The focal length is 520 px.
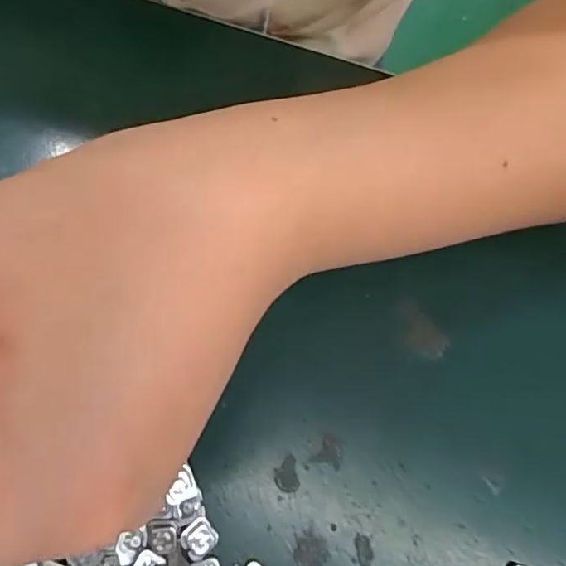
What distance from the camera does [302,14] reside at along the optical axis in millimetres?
231

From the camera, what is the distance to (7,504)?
0.073 metres

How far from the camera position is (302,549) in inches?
6.77

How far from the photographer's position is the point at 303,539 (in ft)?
0.566

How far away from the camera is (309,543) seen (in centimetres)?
17.2
